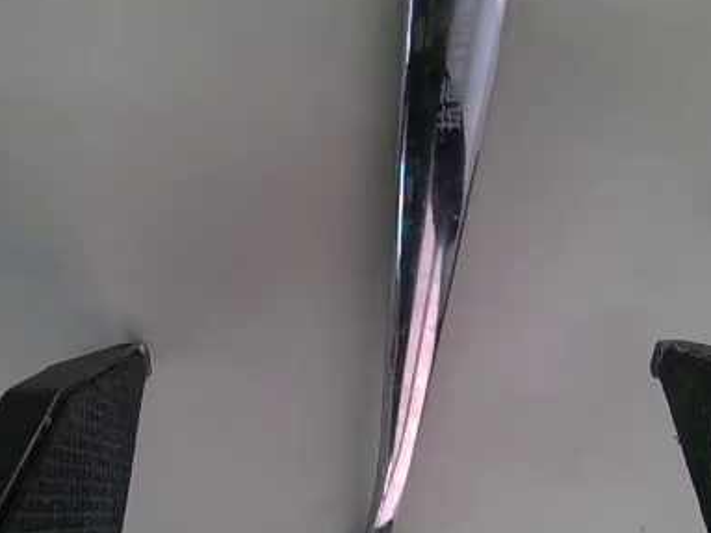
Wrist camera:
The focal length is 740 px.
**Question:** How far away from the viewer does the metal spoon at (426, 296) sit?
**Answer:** about 4.1in

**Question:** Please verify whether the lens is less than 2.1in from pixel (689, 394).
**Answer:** nope

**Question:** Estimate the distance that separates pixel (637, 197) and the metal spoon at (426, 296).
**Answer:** about 1.3in

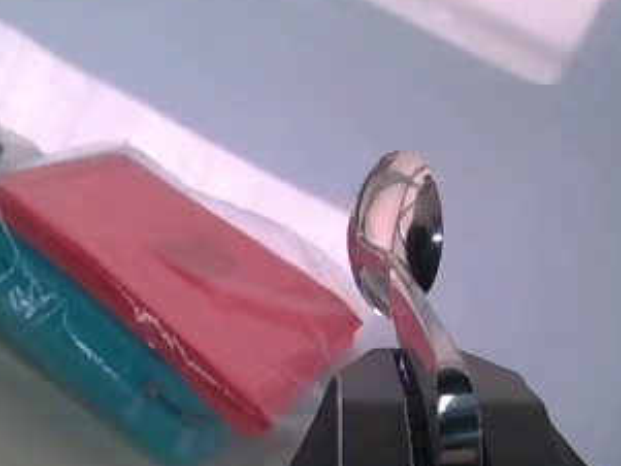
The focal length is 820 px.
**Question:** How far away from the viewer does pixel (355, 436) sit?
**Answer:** about 2.9in

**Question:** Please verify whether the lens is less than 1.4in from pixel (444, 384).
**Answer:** nope

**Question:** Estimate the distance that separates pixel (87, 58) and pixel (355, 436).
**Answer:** about 30.1in

